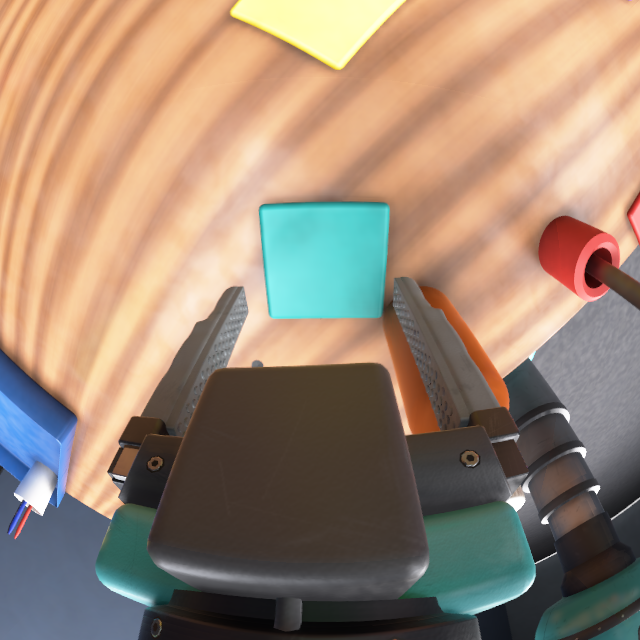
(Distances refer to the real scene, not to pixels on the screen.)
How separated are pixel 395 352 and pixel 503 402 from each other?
0.080m

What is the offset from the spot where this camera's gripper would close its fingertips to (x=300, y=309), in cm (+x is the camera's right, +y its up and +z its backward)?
(-1.4, -0.6, -6.7)

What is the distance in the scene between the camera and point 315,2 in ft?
0.400

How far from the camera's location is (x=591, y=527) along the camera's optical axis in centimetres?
25.1

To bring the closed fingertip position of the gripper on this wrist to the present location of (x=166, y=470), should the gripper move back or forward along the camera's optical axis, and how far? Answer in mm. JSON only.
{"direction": "back", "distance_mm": 113}

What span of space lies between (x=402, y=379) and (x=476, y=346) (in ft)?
0.157

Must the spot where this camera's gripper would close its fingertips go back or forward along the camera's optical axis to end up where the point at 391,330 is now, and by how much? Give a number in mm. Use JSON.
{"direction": "forward", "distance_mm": 47}

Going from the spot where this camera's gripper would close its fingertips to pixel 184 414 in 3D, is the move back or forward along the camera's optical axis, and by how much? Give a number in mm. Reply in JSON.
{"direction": "back", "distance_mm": 81}

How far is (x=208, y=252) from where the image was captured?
222 millimetres

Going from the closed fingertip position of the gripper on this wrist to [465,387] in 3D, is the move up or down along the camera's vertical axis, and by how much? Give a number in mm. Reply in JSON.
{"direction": "down", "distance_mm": 34}

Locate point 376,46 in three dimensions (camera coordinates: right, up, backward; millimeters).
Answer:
(37, 179, -144)

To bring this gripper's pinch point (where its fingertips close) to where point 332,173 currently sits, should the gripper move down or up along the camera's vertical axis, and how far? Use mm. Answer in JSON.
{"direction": "up", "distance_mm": 85}

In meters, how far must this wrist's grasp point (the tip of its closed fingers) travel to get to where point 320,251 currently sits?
0.055

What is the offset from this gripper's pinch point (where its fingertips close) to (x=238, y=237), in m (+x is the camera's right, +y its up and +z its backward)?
(-0.059, 0.047, -0.048)

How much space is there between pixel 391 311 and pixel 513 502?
0.515ft

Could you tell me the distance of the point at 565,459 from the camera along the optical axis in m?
0.358

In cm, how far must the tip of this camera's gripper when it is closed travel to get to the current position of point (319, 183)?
8.3

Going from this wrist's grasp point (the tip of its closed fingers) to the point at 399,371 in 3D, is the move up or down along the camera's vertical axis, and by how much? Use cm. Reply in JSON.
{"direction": "down", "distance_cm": 4.5}

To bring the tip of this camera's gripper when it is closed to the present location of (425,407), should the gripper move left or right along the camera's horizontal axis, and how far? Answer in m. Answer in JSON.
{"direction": "right", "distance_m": 0.053}

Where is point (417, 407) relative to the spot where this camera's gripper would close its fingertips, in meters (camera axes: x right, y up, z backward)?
(0.050, -0.059, 0.019)
